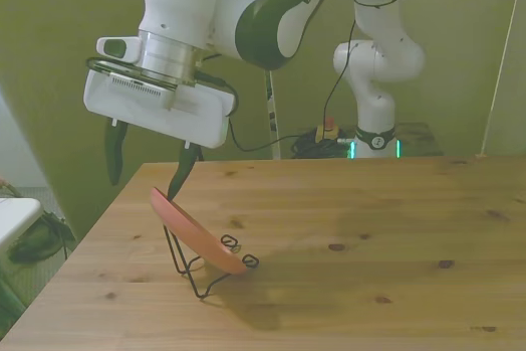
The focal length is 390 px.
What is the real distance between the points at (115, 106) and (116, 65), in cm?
5.5
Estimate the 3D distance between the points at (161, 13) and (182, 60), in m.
0.06
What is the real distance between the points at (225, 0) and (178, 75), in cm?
12.9
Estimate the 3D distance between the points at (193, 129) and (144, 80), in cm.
8.8
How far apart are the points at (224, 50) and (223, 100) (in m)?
0.09
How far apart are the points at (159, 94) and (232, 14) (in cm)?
14.8
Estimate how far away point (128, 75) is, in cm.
52.7
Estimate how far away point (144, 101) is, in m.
0.54
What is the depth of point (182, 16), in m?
0.49
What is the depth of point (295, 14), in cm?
54.3
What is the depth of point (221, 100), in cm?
53.1
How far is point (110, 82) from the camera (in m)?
0.54
